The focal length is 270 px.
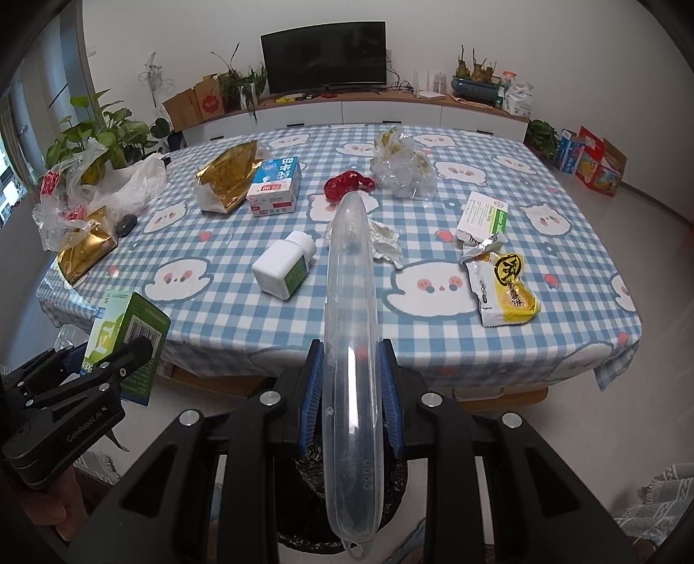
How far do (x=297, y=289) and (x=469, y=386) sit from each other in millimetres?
230

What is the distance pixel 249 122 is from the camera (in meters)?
1.359

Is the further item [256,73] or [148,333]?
[256,73]

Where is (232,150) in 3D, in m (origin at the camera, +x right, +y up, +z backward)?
(-0.207, 0.225, -0.382)

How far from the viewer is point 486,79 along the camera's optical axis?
1111 mm

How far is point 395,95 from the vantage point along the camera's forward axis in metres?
1.265

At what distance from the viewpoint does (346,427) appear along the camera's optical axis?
0.092 metres

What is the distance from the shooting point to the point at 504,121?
1202 mm

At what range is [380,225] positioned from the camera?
0.972 ft

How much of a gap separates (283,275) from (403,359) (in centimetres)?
13.9

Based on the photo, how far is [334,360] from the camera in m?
0.110

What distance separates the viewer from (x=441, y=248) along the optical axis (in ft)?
1.037

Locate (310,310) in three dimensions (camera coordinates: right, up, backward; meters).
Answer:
(-0.044, -0.029, -0.270)

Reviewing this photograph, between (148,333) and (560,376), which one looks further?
(560,376)

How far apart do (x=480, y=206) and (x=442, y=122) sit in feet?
4.291

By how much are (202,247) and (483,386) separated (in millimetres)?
421

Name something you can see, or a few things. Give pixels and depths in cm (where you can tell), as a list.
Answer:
- milk carton [275, 186]: 35.2 cm
- green-and-white carton [483, 214]: 32.2 cm
- red crumpled wrapper [347, 184]: 38.0 cm
- clear plastic bag [404, 168]
- clear plastic tube case [351, 346]
- gold foil bag [230, 178]: 40.4 cm

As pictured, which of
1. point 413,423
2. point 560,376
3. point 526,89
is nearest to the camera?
point 413,423
